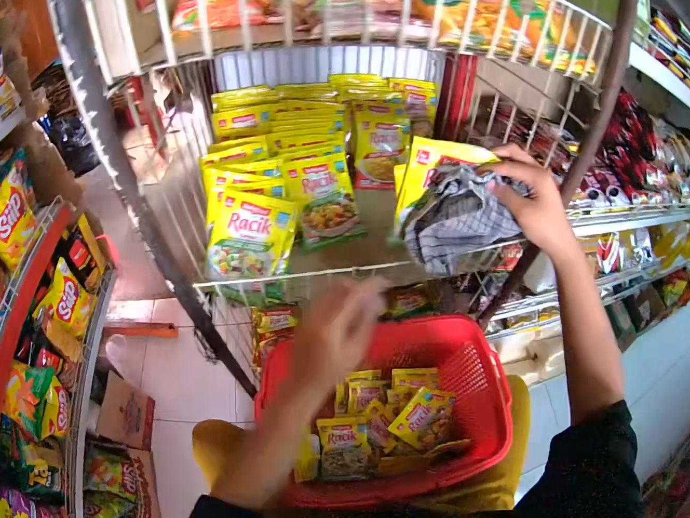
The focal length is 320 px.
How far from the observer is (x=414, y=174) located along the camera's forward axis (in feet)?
1.02

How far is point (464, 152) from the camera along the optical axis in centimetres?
29.5

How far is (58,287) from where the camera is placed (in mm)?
548

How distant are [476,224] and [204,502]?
0.48m

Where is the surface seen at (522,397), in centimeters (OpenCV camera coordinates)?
(38.5, 29.4, 56.1)

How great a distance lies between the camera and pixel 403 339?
64.2cm

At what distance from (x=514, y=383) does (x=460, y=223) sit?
18.09 inches

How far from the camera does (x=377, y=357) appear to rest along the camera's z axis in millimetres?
664

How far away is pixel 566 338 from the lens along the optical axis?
30.0 centimetres

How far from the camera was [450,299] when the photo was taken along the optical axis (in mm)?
700

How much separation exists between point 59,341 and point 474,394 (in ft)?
3.02

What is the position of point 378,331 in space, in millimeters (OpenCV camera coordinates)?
(73, 153, 664)

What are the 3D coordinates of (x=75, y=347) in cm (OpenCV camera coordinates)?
(-67.9, 23.6, 57.8)

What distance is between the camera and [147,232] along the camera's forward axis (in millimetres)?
237

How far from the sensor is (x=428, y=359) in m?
0.63
